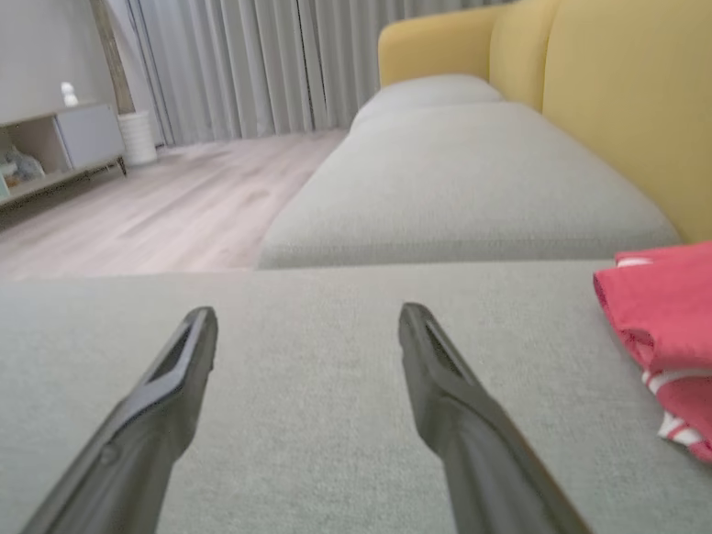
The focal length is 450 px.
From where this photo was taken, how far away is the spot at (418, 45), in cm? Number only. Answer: 254.4
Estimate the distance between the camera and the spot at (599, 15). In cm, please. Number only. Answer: 97.0
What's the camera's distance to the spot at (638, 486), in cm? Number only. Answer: 20.2
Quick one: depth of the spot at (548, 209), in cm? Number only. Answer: 59.7
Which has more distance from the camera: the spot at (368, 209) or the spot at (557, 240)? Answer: spot at (368, 209)
